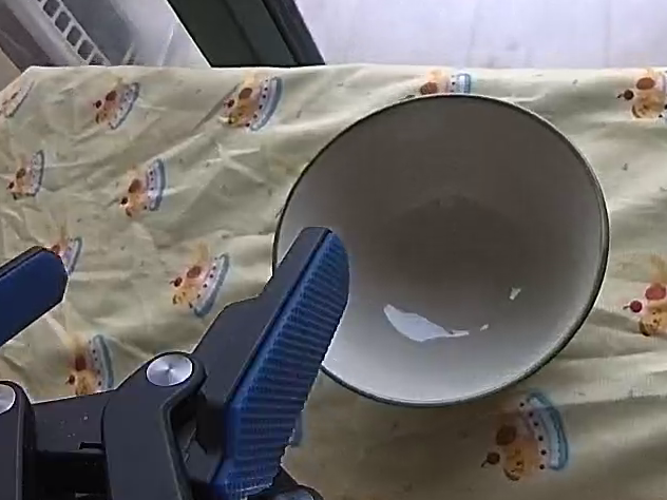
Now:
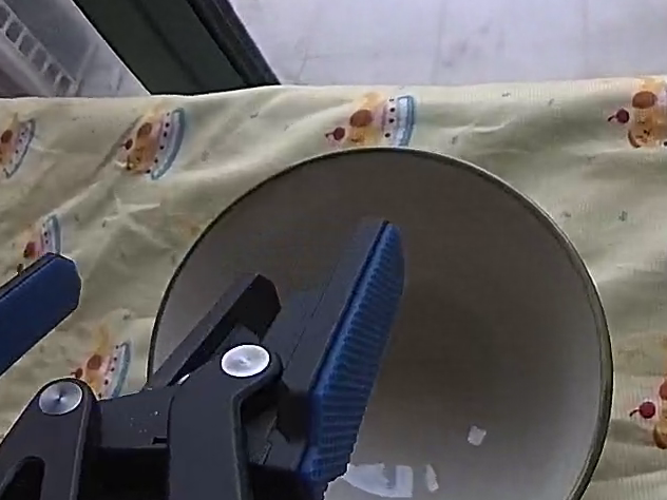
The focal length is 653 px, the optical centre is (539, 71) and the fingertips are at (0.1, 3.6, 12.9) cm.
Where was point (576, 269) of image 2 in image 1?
[595, 194]
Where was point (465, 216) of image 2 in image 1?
[513, 146]
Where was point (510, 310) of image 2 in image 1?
[539, 213]
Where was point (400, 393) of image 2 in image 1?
[439, 276]
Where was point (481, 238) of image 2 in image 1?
[523, 162]
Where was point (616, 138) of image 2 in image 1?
[623, 111]
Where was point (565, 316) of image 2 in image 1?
[578, 228]
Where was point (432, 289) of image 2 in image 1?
[475, 205]
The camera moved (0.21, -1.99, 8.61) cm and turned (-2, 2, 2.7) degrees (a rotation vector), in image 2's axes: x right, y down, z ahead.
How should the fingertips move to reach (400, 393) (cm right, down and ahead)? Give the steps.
Same point in image 1: (439, 276)
Lens distortion: too large to triangulate
Depth by eye ≈ 18.4 cm
Right of the camera ≈ -4.4 cm
Down from the camera ≈ 10.1 cm
Offset = (right, down, depth) − fingertips = (-4.4, 10.1, 18.4) − (0.1, 3.6, 12.9) = (-4.5, 6.5, 5.5) cm
Between the fingers? no
